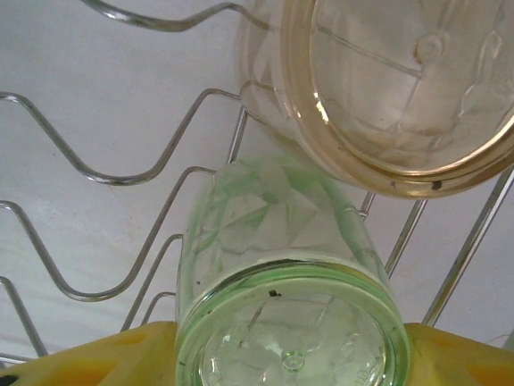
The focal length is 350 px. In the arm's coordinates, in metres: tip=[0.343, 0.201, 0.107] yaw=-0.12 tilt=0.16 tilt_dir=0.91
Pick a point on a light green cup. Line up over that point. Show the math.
Light green cup: at (290, 348)
Spot straight below the gripper: (288, 339)
Gap right in the image: about -0.001 m
Gap up in the image: about 0.007 m (as if seen from straight overhead; perspective puts the point's pixel below the landing spot)
Image right, in the arm's axes = (cos(yaw), sin(yaw)) = (cos(-0.12), sin(-0.12)) = (0.993, -0.120)
Image up, in the arm's axes = (-sin(yaw), cos(yaw)) = (0.120, 0.993)
Move = gap right * image right + gap up * image up = -0.001 * (0.993, -0.120) + 0.007 * (0.120, 0.993) = (0.000, 0.007) m
Goal = tip + move = (0.343, 0.201) + (0.000, 0.007) = (0.343, 0.208) m
Distance to move = sqrt(0.000^2 + 0.007^2) = 0.007 m
Lined up before the move (within 0.02 m)? 0.007 < 0.02, so yes
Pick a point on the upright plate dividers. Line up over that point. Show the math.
Upright plate dividers: at (107, 179)
Spot straight below the gripper: (288, 339)
Gap right in the image: about -0.079 m
Gap up in the image: about 0.025 m
Image right, in the arm's axes = (cos(yaw), sin(yaw)) = (cos(-0.12), sin(-0.12)) = (0.993, -0.120)
Image up, in the arm's axes = (-sin(yaw), cos(yaw)) = (0.120, 0.993)
Move = gap right * image right + gap up * image up = -0.079 * (0.993, -0.120) + 0.025 * (0.120, 0.993) = (-0.075, 0.034) m
Goal = tip + move = (0.343, 0.201) + (-0.075, 0.034) = (0.268, 0.235) m
Distance to move = sqrt((-0.075)^2 + 0.034^2) = 0.082 m
Lined up before the move (within 0.02 m)? 0.082 >= 0.02, so no
